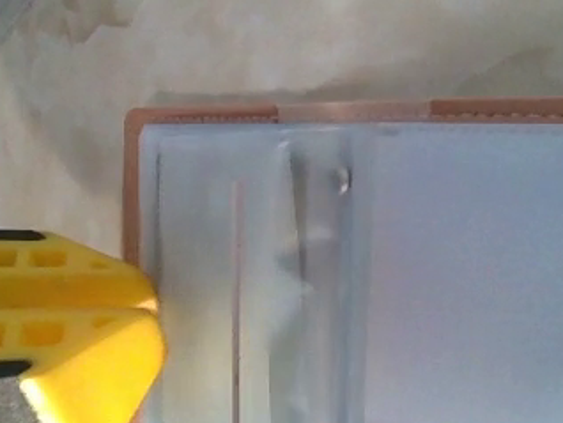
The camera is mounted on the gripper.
Which one is closer up, the spot at pixel (222, 230) or the spot at pixel (388, 262)? the spot at pixel (388, 262)
How much distance separates the camera from the spot at pixel (420, 369)? In centimetres, please. No need to be exact. 13 centimeters
What's the z-distance of the spot at pixel (485, 138) from the camera? In centimetres, please. No need to be exact. 13 centimeters
Compare the spot at pixel (264, 2) with the spot at pixel (457, 11): which one is closer to the camera? the spot at pixel (457, 11)
Could you estimate how far the spot at pixel (360, 271) is from the camera? In centimetres, please. No need to be exact. 14 centimeters
Estimate, in the real 3D scene, the distance from the spot at pixel (222, 230) to the spot at pixel (420, 369). In centimetres, please. No need to be exact. 6 centimeters
How far are the spot at pixel (264, 2) and the spot at pixel (485, 138) from each other? In centimetres, please. No need to be exact. 7 centimeters
